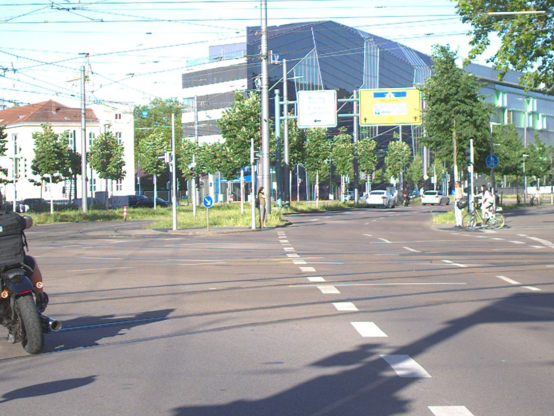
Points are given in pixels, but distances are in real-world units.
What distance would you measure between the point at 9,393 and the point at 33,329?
2.03m

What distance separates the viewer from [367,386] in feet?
36.0

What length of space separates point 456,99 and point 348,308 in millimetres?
45712

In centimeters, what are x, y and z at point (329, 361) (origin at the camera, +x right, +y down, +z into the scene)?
(45, 133, 1245)

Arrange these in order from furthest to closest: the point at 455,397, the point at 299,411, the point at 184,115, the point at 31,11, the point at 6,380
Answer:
the point at 184,115 > the point at 31,11 > the point at 6,380 > the point at 455,397 > the point at 299,411

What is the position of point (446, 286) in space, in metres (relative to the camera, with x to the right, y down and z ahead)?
(2.52, 1.16, 21.37)

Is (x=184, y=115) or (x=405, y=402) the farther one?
(x=184, y=115)

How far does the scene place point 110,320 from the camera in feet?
54.2

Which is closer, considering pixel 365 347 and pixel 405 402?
pixel 405 402

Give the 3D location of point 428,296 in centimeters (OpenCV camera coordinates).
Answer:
(210, 121, 1981)

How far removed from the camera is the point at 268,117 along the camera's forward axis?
234ft

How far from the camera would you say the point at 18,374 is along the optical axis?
11.8 meters

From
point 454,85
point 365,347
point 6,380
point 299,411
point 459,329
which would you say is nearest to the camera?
point 299,411

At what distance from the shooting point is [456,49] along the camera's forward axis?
62328 mm

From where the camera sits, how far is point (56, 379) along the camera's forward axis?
1141cm

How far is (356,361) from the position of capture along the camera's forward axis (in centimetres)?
1250

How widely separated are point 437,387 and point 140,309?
24.5 feet

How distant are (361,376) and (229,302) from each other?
760 cm

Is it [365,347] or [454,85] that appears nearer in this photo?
[365,347]

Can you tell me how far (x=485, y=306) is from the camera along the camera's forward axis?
1803 centimetres

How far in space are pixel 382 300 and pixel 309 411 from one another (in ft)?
31.3

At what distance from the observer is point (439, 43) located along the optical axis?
5032 centimetres

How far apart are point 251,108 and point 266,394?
200 feet
